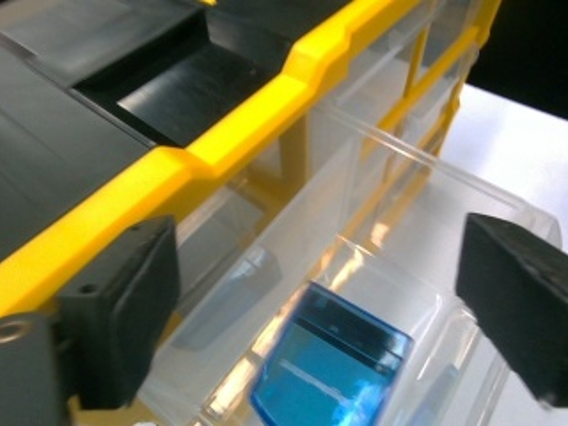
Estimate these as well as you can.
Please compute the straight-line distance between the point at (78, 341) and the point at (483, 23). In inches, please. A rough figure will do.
15in

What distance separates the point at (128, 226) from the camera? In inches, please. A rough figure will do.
4in

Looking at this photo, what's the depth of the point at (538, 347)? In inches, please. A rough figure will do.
3in

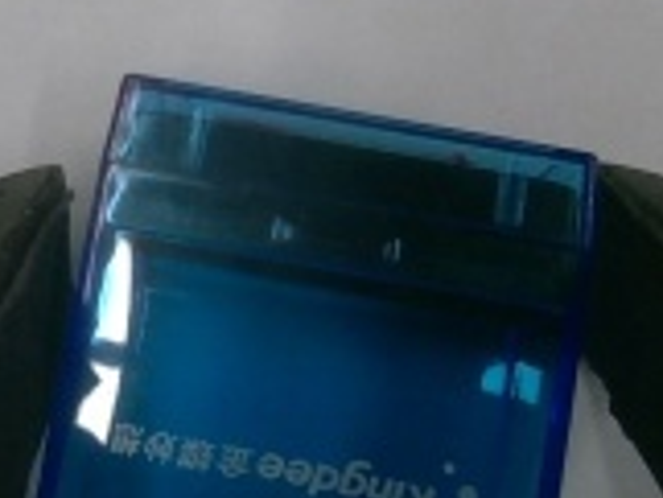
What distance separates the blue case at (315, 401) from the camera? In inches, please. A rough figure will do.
4in

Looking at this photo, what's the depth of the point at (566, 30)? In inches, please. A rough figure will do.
5in

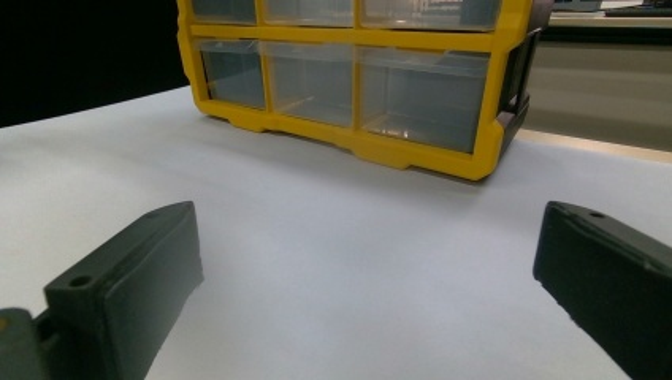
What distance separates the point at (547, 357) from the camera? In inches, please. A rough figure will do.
6in

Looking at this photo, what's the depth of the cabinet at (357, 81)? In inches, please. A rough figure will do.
13in

